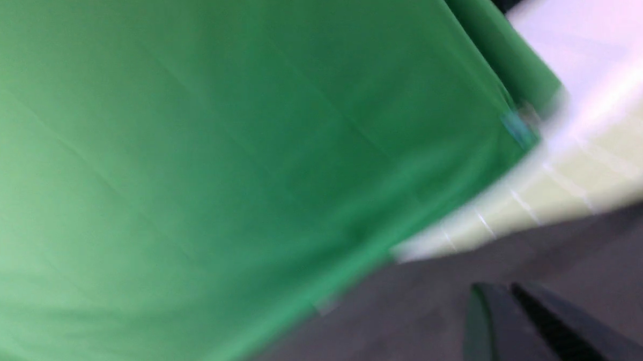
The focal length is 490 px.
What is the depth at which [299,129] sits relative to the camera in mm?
589

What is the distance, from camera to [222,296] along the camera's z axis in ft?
2.033

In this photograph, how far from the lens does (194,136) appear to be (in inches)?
21.96

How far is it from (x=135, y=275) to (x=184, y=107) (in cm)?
21.2

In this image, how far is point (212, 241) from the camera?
1.956 feet

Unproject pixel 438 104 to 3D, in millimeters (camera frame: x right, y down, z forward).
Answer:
(152, -98, 629)

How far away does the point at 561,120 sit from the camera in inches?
28.78

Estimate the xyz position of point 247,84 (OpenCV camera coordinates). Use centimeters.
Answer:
(-8.4, -10.9, 55.9)

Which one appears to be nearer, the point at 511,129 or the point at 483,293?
the point at 483,293

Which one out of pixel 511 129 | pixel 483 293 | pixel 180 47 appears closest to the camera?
pixel 483 293

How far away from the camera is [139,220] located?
0.572 m

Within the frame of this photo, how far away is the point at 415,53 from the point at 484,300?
547 mm

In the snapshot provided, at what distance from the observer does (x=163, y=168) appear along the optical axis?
56.1 cm

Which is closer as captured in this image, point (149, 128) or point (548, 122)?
point (149, 128)

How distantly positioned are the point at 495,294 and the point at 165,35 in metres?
0.496

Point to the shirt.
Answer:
[318,161]

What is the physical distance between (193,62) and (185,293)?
280 millimetres

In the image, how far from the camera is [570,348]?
0.275 ft
